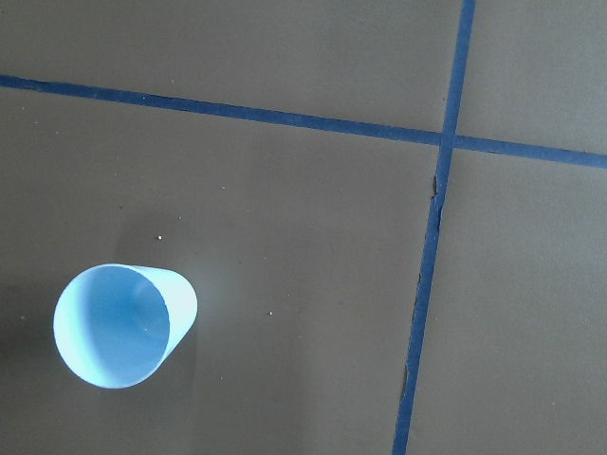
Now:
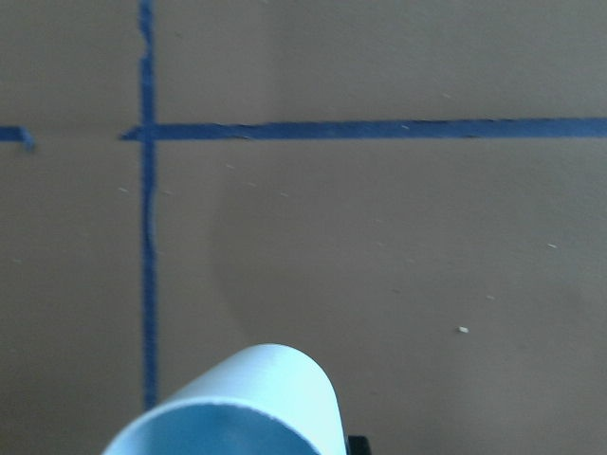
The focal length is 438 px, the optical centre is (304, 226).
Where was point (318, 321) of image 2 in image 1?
[68, 224]
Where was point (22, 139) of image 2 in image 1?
out of view
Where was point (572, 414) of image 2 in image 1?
[223, 302]
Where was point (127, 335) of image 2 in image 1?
out of view
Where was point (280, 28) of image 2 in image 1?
[72, 19]
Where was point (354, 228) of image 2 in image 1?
[101, 161]
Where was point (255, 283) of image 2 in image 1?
[29, 192]
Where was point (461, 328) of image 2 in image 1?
[158, 236]
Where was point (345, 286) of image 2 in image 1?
[90, 201]
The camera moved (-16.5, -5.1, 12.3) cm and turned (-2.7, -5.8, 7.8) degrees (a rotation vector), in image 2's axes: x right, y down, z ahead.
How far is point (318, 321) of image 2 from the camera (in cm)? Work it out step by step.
Same point in image 1: (68, 224)
Lens distortion: small
Without the rotation = (68, 224) rotated by (2.7, 5.8, -7.8) degrees = (123, 232)
Disparity in x = 123 - 318 = -195 px
Pixels from centre = 123 - 304 = -181 px
Depth = (focal length × move right - pixels from centre × move ahead) / disparity = (438 × (-16.5) - (-181) × 12.3) / (-195) = (-7227 - (-2226.3)) / (-195) = -5000.7 / (-195) = 25.6 cm
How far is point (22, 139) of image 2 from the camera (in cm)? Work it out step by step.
Same point in image 1: out of view, so can't triangulate
Depth by eye ≈ 28.4 cm
